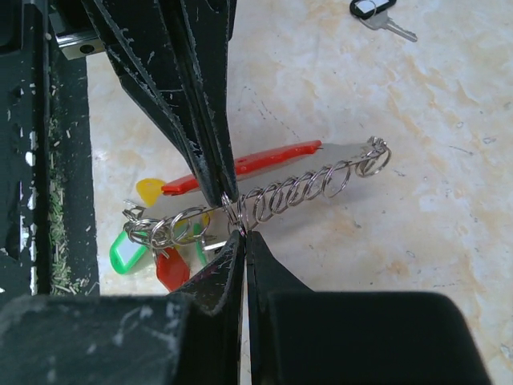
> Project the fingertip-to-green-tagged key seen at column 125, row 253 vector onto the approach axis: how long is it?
About 24 millimetres.
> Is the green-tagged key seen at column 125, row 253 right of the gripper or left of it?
Left.
